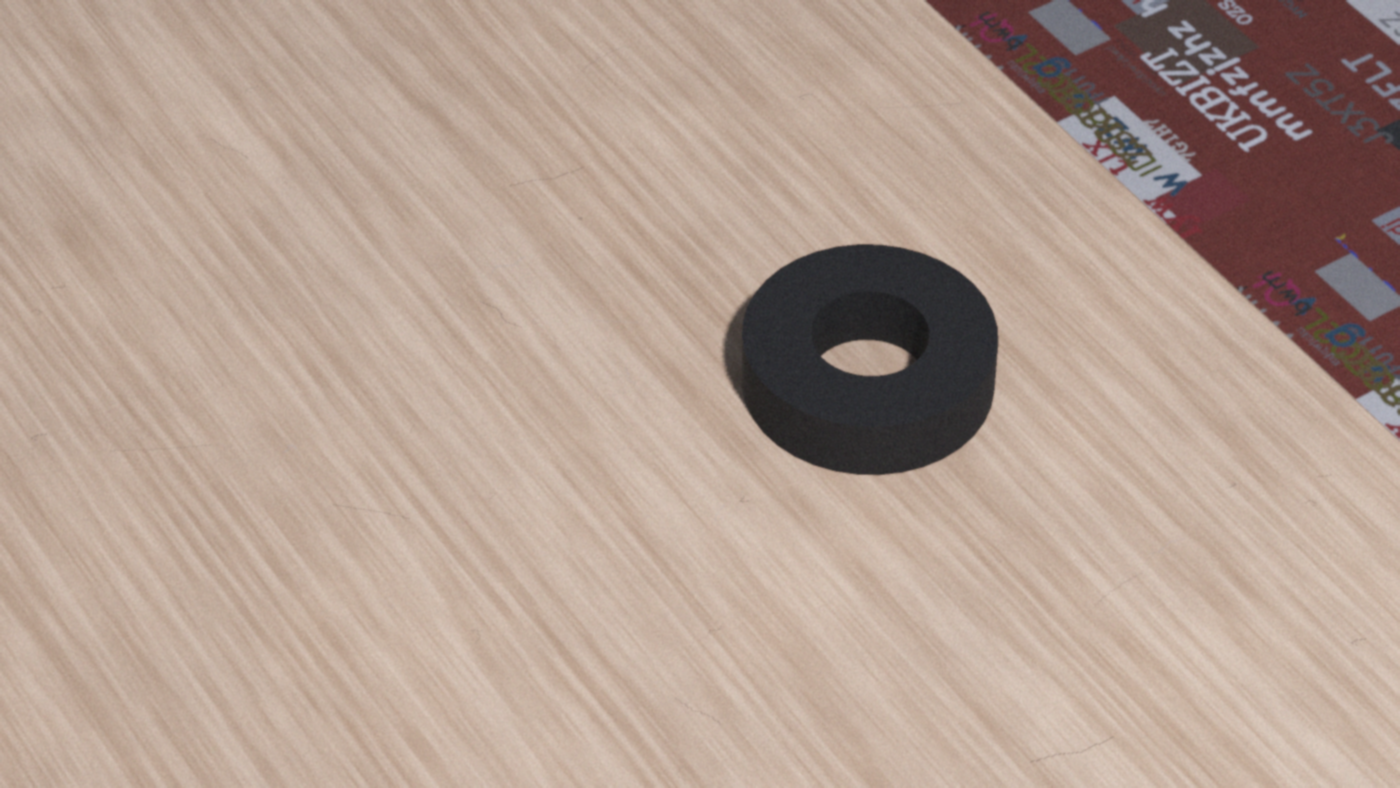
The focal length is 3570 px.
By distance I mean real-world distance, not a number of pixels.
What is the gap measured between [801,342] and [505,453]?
0.09m

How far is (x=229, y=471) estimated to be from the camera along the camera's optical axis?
3.125ft

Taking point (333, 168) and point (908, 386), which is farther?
point (333, 168)

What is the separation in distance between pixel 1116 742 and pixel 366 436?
8.67 inches

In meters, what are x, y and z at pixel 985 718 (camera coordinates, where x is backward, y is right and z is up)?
(-0.894, 0.072, -0.081)

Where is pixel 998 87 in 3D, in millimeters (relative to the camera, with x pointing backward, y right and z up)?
(-1058, 89, 91)

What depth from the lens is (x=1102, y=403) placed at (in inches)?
38.13

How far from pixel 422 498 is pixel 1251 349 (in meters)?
0.23

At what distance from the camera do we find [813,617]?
917 mm

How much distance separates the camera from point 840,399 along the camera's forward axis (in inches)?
37.15

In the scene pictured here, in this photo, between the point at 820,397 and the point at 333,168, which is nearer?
the point at 820,397

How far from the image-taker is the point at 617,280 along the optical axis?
100.2 cm

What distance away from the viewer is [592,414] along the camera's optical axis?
3.170 feet

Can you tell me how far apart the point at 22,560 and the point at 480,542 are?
119mm

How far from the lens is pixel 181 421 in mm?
965

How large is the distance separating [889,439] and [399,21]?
234mm

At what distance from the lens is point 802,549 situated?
36.71 inches

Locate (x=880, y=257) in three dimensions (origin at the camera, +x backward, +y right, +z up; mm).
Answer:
(-981, 50, 38)

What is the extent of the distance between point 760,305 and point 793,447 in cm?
4.2

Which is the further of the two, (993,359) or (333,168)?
(333,168)

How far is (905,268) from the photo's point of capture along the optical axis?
978mm
